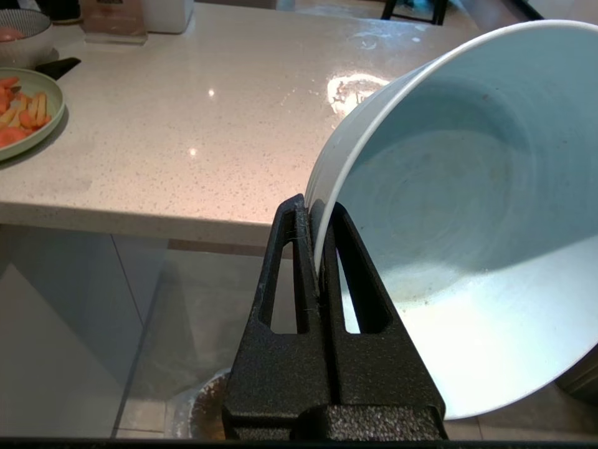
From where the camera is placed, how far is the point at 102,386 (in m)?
0.822

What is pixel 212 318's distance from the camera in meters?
1.242

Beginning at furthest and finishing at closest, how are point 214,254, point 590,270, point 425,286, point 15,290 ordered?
point 214,254 → point 15,290 → point 425,286 → point 590,270

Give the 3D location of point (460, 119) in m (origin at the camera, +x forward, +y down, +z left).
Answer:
(0.197, -0.050, -0.076)

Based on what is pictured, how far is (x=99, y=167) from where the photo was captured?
44.8 cm

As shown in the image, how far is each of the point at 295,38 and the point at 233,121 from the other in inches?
12.05

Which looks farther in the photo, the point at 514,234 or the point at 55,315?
the point at 55,315

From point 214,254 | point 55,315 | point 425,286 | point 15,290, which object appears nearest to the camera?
point 425,286

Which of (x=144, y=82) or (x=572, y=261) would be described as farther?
(x=144, y=82)

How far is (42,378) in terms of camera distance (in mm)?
587

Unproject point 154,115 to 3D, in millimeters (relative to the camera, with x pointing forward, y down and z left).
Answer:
(531, -145, 194)

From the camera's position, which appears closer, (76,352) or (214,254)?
(76,352)

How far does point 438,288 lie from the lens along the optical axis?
0.226 metres

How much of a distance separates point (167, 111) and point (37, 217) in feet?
0.714

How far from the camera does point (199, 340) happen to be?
1.185 metres

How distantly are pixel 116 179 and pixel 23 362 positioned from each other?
318mm

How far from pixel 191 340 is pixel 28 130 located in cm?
85.5

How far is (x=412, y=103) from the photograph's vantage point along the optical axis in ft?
0.609

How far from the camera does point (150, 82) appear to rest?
23.10 inches

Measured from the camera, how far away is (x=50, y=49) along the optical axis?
0.570 metres

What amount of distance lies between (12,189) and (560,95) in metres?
0.476

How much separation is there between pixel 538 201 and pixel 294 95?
0.460 m

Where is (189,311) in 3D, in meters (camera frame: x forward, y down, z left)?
(1.248, 0.273, 0.349)
